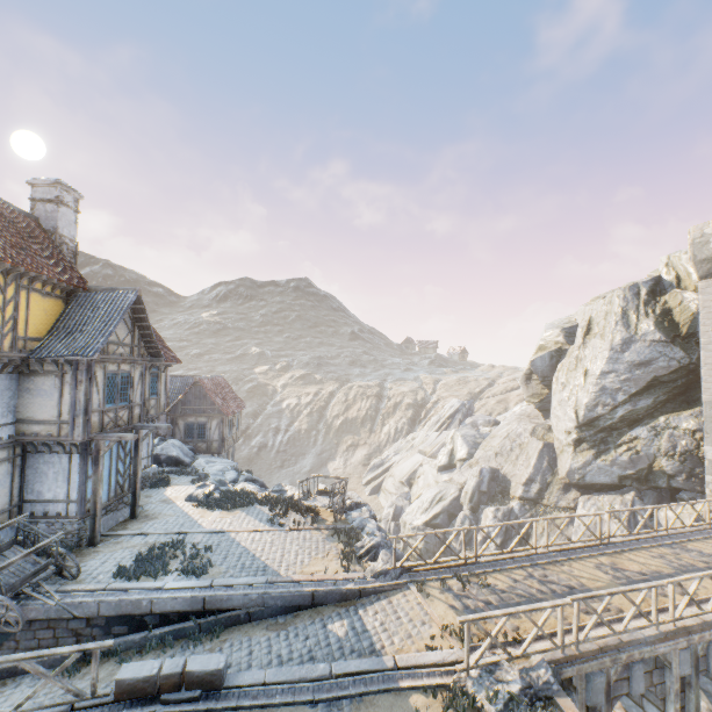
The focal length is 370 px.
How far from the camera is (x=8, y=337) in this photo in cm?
1247

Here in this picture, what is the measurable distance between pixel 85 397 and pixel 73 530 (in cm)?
486

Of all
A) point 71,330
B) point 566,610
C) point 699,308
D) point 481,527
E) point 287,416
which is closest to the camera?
point 566,610

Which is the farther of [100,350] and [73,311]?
[73,311]

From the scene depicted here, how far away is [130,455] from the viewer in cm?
1698

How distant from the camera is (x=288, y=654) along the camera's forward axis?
9.62m

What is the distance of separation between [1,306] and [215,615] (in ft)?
38.9

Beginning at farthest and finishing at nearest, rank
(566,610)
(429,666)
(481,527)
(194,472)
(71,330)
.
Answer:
(194,472)
(71,330)
(481,527)
(566,610)
(429,666)

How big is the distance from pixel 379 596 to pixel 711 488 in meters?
19.3

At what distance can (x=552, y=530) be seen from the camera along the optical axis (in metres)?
26.5

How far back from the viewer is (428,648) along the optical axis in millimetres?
8918

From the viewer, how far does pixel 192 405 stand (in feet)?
96.7

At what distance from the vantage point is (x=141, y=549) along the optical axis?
45.3ft

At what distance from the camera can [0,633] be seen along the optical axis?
10.6 metres

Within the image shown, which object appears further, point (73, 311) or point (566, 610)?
point (73, 311)

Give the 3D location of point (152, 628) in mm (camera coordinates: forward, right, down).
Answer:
(11010, -5929, 7995)

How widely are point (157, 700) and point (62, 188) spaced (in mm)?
19108

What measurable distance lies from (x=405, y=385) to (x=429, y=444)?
2889cm

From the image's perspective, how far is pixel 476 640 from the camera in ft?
30.0

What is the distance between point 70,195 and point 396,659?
70.8ft

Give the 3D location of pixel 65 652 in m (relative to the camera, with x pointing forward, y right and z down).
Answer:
(7.30, -5.60, 5.73)

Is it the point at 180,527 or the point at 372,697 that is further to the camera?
the point at 180,527

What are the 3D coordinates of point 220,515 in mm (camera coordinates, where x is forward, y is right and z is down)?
(17175, -6206, 7315)
